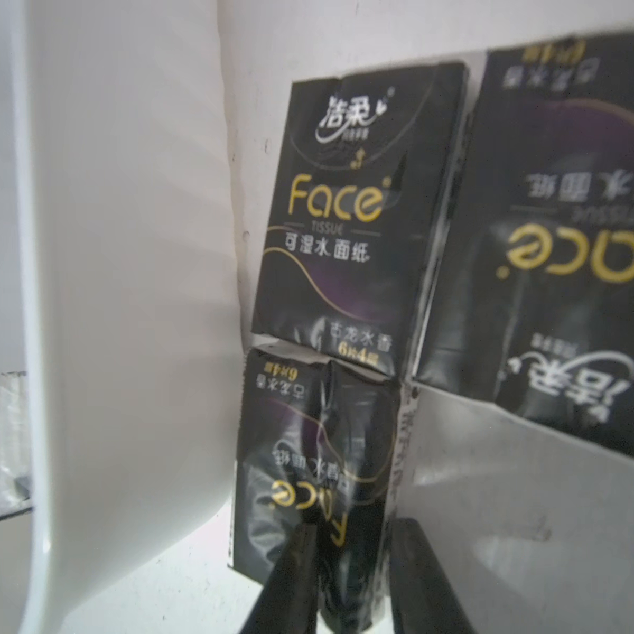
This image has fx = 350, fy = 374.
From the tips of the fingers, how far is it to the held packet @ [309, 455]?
3 cm
